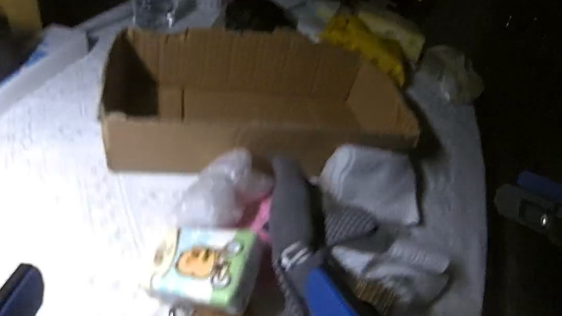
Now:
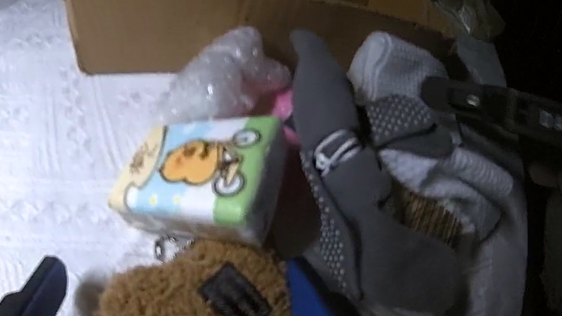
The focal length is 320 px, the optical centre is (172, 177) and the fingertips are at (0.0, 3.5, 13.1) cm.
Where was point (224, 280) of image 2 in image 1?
out of view
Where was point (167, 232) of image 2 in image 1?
[178, 303]
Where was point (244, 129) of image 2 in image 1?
[232, 240]
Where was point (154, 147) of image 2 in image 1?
[171, 246]
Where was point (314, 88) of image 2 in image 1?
[283, 208]
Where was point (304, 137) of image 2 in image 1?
[274, 243]
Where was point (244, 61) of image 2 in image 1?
[236, 181]
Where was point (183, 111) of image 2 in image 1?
[191, 219]
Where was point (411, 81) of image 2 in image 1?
[373, 179]
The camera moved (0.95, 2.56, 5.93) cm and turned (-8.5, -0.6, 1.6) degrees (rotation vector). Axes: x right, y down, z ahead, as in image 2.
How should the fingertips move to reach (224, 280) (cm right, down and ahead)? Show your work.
Same point in image 1: out of view, so can't triangulate
Estimated depth: about 10.1 cm
Right of the camera: about 1.7 cm
Down from the camera: about 3.4 cm
From the fingertips = (right, down, depth) - fingertips = (1.7, 3.4, 10.1) - (0.0, 3.5, 13.1) = (1.7, -0.1, -3.0) cm
Is that point where the fingertips would close? maybe
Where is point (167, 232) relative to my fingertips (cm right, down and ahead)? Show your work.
Same point in image 1: (178, 303)
Lens distortion: too large to triangulate
Estimated depth: about 13.0 cm
Right of the camera = (x - centre x) * depth / focal length = (167 - 172) * 13.0 / 320 = -0.2 cm
Down from the camera = (y - centre y) * depth / focal length = (232 - 177) * 13.0 / 320 = 2.2 cm
From the fingertips = (right, down, depth) - fingertips = (-0.2, 2.2, 13.0) - (0.0, 3.5, 13.1) = (-0.2, -1.3, -0.1) cm
Is that point where the fingertips would close? maybe
